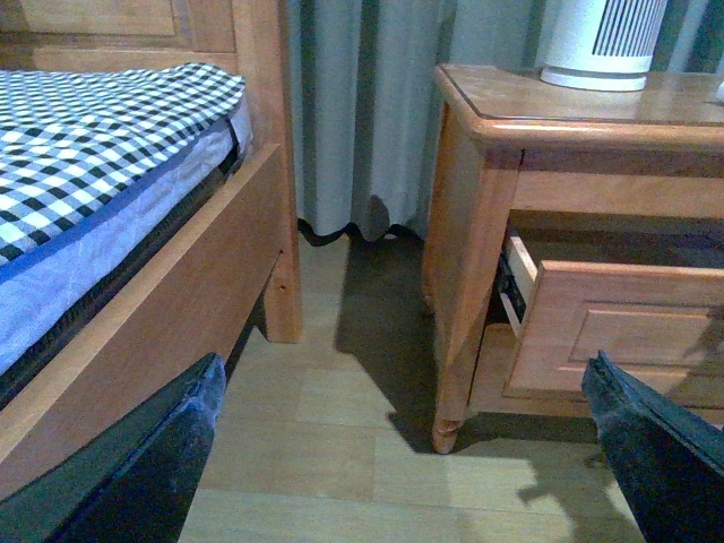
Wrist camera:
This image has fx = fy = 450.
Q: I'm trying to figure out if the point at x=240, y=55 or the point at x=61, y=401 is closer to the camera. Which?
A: the point at x=61, y=401
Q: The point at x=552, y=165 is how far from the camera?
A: 16.3 inches
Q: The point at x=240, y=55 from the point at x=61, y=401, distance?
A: 19.3 inches
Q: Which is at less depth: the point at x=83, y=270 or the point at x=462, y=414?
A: the point at x=83, y=270
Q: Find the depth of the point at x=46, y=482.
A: 2.5 inches
